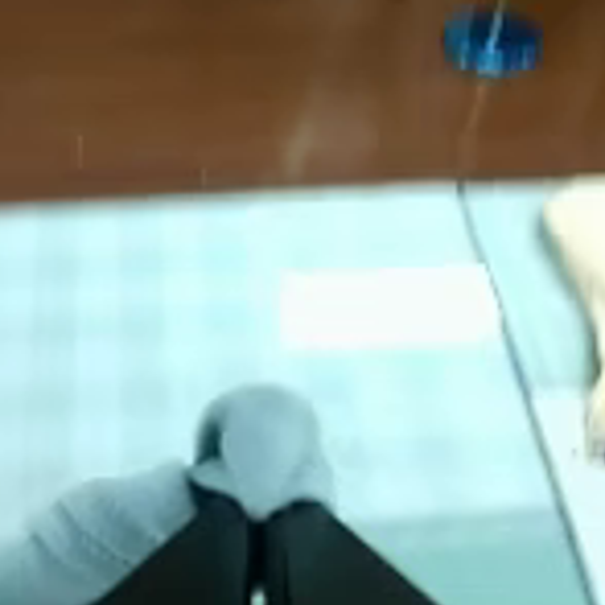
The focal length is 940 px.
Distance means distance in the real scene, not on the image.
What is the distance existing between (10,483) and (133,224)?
11.55 inches

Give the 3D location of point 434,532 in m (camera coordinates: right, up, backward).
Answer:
(0.101, -0.178, -0.731)

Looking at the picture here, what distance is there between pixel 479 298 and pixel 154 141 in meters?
0.40

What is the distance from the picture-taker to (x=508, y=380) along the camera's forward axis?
0.82 metres

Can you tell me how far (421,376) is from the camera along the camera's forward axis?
0.82 metres

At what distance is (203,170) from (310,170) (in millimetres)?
116

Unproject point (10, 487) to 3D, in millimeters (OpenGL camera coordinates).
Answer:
(-230, -146, -730)

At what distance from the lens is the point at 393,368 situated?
32.50 inches

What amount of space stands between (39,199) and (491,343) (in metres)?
0.48

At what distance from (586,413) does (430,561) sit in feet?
0.65

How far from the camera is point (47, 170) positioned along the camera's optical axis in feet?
3.28

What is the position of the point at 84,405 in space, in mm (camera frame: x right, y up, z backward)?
(-183, -87, -782)

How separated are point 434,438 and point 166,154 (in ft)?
1.48

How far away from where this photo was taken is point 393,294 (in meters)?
0.88

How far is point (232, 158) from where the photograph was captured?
1.03 metres

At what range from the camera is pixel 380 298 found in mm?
875

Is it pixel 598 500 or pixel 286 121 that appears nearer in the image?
pixel 598 500

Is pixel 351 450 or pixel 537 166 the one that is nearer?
pixel 351 450

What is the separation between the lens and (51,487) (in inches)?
28.86

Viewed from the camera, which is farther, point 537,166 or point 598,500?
point 537,166

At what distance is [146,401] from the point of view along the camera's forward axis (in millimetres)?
789
